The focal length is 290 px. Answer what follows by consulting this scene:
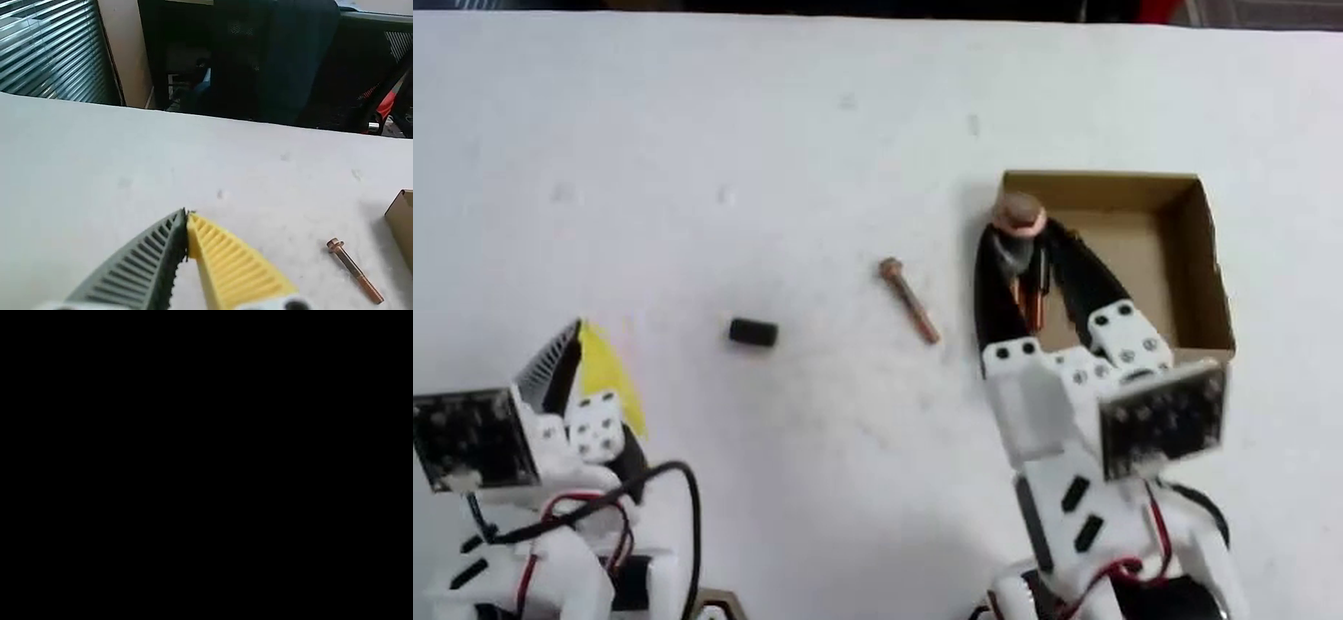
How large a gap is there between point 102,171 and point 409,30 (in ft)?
2.000

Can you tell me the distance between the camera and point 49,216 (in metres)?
0.382

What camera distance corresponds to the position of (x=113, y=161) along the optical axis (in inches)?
17.97

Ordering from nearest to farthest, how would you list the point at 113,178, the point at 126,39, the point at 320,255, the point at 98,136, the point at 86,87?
the point at 320,255, the point at 113,178, the point at 98,136, the point at 86,87, the point at 126,39

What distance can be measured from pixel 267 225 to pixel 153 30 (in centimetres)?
109.1

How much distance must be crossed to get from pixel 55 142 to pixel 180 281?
34.3 cm

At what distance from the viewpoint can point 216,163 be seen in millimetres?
445

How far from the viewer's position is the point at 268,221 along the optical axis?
1.163 ft

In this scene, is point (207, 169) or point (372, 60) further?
point (372, 60)

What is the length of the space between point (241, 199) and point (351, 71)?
429 mm

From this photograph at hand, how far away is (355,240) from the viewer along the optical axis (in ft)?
1.108

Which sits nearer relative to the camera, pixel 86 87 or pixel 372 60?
pixel 372 60

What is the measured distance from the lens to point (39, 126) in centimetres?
53.1

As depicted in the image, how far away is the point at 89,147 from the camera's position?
488mm

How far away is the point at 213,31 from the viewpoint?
61.9 centimetres

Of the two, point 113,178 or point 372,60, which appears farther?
point 372,60

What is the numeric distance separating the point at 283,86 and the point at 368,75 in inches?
8.86

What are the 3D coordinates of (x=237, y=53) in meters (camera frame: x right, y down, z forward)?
(0.060, -0.210, 0.596)

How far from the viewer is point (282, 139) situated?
1.642ft

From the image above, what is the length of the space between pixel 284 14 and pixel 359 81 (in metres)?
0.276

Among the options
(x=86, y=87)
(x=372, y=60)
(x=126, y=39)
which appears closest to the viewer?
(x=372, y=60)

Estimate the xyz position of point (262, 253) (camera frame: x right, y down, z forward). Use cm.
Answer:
(6.1, 10.9, 32.7)

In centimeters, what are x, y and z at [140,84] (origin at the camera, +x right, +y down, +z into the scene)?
(-28.9, -30.8, 125.3)
